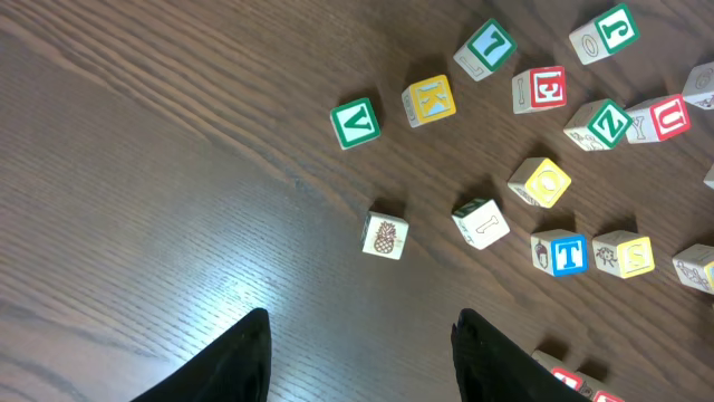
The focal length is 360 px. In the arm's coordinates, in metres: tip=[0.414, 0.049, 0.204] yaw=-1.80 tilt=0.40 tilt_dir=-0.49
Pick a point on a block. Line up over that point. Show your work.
Block: at (489, 46)
Spot straight below the gripper: (330, 223)
Error right in the image ≈ 0.117 m
Error up in the image ≈ 0.140 m
Image right, in the arm's axes = (cos(yaw), sin(yaw)) = (cos(-1.80), sin(-1.80)) = (-0.227, -0.974)
Image up, in the arm's axes = (-sin(yaw), cos(yaw)) = (0.974, -0.227)
Move = error right * image right + error up * image up = 0.117 * (-0.227, -0.974) + 0.140 * (0.974, -0.227) = (0.110, -0.146) m
Goal = tip + move = (0.414, 0.049) + (0.110, -0.146) = (0.524, -0.097) m
Distance to move = sqrt(0.110^2 + (-0.146)^2) = 0.183 m
Lined up before moving (within 0.02 m)? 0.183 >= 0.02, so no
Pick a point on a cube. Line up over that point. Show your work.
Cube: at (608, 34)
Spot straight below the gripper: (330, 223)
Error right in the image ≈ 0.214 m
Error up in the image ≈ 0.154 m
Image right, in the arm's axes = (cos(yaw), sin(yaw)) = (cos(-1.80), sin(-1.80)) = (-0.227, -0.974)
Image up, in the arm's axes = (-sin(yaw), cos(yaw)) = (0.974, -0.227)
Move = error right * image right + error up * image up = 0.214 * (-0.227, -0.974) + 0.154 * (0.974, -0.227) = (0.101, -0.243) m
Goal = tip + move = (0.414, 0.049) + (0.101, -0.243) = (0.515, -0.194) m
Distance to move = sqrt(0.101^2 + (-0.243)^2) = 0.263 m
Lined up before moving (within 0.02 m)? 0.263 >= 0.02, so no
